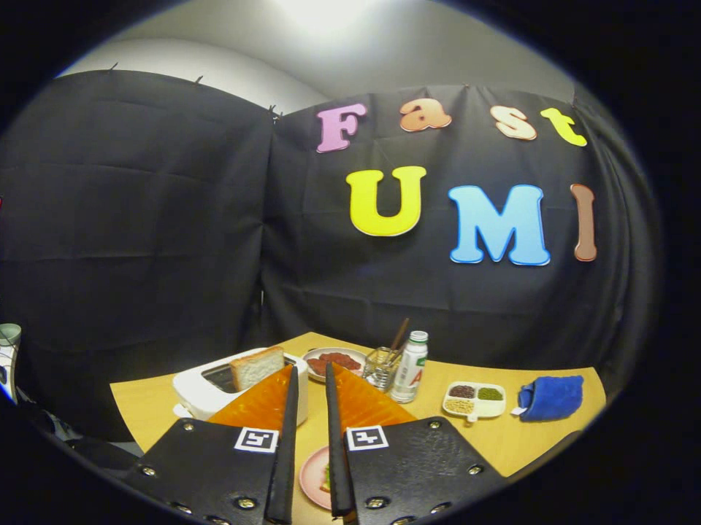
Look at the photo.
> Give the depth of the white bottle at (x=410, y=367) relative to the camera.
45.5 centimeters
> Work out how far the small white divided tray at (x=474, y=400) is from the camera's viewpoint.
42.5 centimeters
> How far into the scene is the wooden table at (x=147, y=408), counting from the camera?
27.9 centimeters
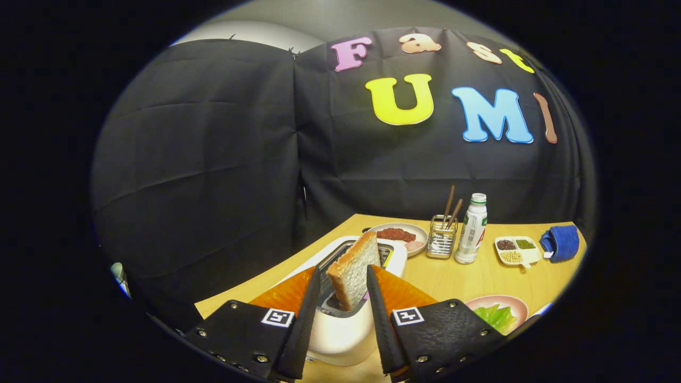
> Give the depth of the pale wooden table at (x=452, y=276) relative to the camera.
32.8 centimeters
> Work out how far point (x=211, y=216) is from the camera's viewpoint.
57.8 centimeters
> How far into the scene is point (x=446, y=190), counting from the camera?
67.6 centimeters
